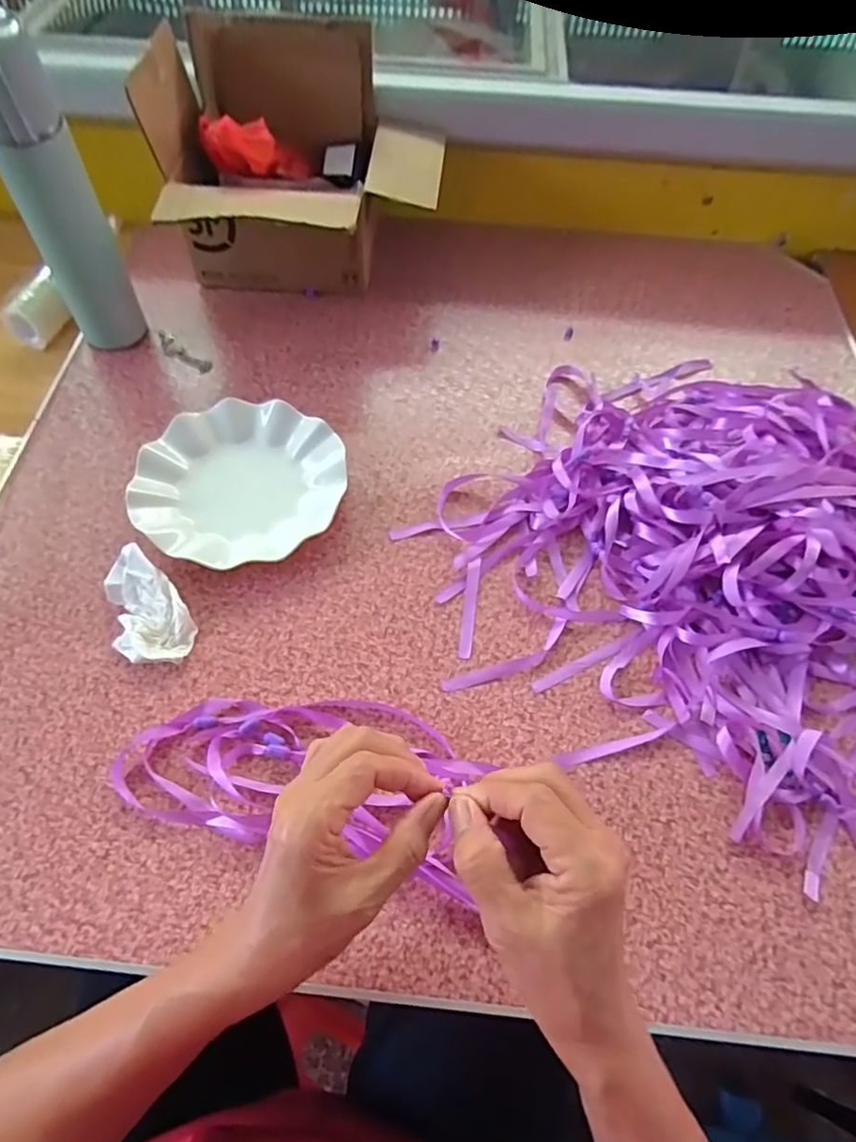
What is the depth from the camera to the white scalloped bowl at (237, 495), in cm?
52.7
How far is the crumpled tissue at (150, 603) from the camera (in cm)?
46.0
